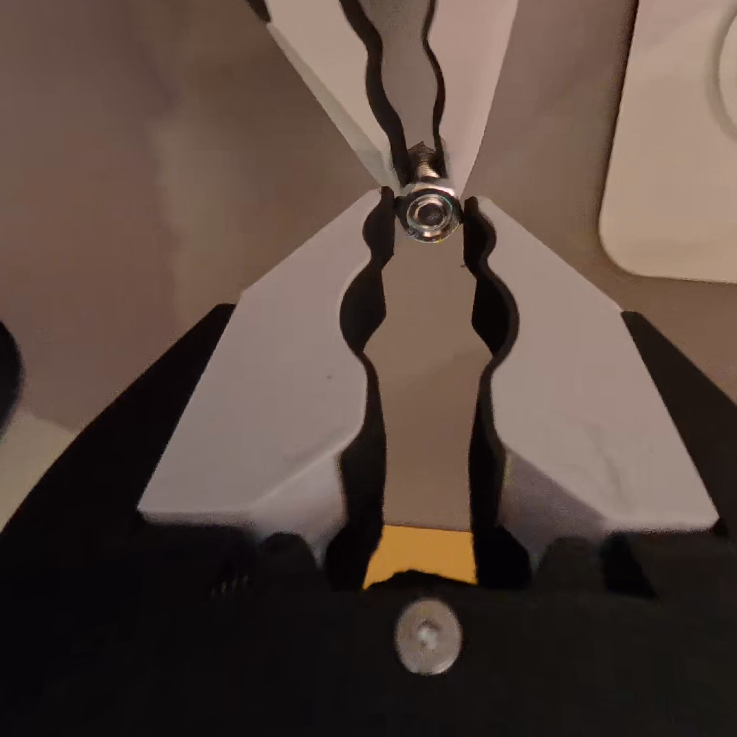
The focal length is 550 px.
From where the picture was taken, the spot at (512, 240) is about 10.8 centimetres away.
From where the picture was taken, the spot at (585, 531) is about 6.6 centimetres away.
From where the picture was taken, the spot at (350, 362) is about 8.6 centimetres away.
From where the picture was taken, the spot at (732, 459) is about 6.9 centimetres away.
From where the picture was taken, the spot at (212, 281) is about 29.7 centimetres away.
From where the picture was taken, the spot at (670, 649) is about 5.3 centimetres away.
